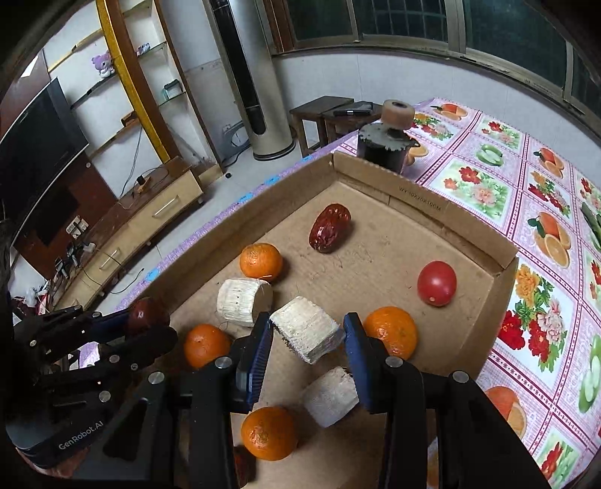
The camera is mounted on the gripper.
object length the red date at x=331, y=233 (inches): 1.7
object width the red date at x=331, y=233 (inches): 1.1
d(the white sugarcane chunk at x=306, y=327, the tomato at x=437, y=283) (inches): 3.7
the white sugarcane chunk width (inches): 0.9
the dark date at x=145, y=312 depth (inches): 4.6
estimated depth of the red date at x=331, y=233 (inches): 7.0
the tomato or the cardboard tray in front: tomato
